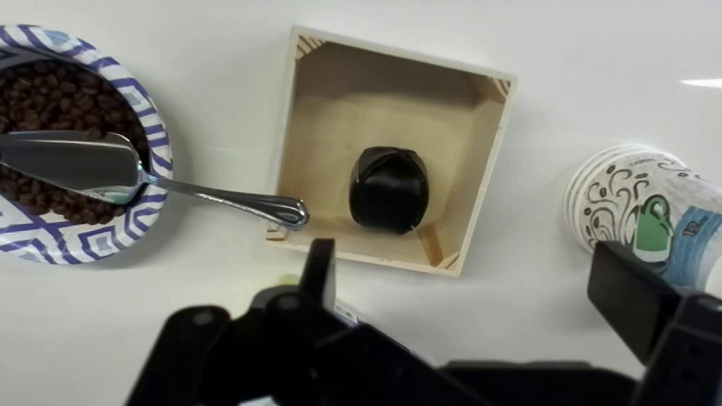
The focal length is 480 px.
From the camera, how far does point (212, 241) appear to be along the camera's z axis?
14.34 inches

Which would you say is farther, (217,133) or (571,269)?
(571,269)

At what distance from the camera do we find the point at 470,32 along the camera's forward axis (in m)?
0.321

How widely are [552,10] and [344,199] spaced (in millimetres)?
194

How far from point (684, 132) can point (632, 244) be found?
4.78 inches

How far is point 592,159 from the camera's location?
355 mm

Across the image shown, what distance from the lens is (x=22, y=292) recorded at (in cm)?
37.1

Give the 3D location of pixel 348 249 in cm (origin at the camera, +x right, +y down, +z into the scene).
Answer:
(-0.8, 3.0, 31.0)

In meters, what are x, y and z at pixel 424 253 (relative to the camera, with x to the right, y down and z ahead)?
(0.044, 0.035, 0.331)

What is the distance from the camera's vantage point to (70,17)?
30.7 cm

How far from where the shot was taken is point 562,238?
1.240 ft

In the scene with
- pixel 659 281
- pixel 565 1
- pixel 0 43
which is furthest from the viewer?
pixel 565 1

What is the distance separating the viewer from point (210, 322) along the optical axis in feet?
0.348

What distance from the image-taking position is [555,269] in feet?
1.271

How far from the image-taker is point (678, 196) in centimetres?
27.9

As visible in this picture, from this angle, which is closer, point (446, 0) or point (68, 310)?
point (446, 0)

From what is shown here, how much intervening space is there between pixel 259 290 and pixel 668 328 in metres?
0.320

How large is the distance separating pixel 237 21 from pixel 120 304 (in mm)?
235

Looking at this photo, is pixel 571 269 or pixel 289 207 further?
pixel 571 269

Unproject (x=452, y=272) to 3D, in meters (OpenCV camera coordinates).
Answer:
(0.059, 0.045, 0.309)

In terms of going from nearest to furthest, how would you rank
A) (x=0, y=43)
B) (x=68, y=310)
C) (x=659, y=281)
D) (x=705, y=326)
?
(x=705, y=326), (x=659, y=281), (x=0, y=43), (x=68, y=310)

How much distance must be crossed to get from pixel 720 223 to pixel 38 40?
1.269 ft

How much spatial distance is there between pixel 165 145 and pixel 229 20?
0.299 ft
